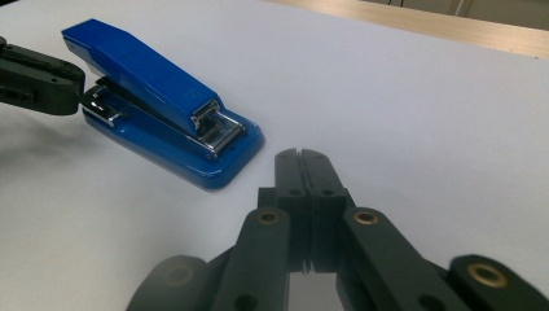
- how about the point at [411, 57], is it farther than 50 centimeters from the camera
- No.
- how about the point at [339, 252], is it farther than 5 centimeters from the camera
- Yes.
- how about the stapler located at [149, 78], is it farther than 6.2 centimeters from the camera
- Yes.
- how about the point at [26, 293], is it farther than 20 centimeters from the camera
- No.
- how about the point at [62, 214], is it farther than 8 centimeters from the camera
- Yes.
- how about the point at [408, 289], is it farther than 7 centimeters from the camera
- No.
